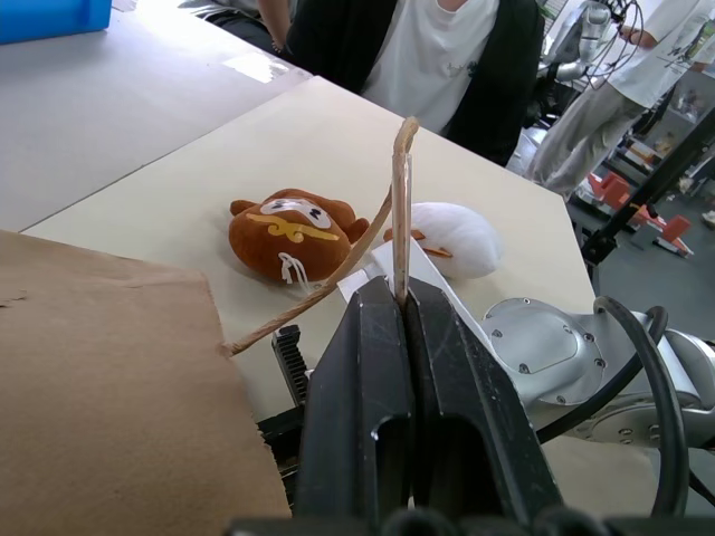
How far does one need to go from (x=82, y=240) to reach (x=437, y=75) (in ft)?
2.553

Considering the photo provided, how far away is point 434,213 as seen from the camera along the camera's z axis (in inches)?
13.79

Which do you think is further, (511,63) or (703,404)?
(511,63)

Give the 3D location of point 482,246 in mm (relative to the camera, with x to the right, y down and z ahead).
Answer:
(96, -18, 335)

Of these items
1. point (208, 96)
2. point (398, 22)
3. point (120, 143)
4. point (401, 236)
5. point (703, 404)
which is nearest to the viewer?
point (401, 236)

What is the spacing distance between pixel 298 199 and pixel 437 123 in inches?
27.80

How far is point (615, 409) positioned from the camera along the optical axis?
19.3 centimetres

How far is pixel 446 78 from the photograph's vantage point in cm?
86.7

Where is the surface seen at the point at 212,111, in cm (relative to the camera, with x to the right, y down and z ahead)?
(-14.4, -16.0, 44.4)

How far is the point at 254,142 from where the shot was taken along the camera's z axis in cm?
42.4

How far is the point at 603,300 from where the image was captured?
0.211 metres

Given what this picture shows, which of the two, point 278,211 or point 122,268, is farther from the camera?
point 278,211

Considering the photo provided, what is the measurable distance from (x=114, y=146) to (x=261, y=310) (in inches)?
7.49

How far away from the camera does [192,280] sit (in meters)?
0.181

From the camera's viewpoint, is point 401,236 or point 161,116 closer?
point 401,236

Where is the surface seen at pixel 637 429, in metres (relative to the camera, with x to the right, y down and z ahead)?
(0.128, 0.073, 0.197)

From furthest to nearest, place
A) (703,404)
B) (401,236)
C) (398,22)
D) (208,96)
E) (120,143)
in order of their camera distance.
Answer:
(398,22) > (208,96) > (120,143) > (703,404) > (401,236)

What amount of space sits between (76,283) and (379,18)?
0.830 m

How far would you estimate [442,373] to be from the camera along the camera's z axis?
2.51 inches

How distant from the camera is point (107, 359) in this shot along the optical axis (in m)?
0.132

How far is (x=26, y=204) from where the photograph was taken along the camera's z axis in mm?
261

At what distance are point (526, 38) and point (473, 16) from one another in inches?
4.65
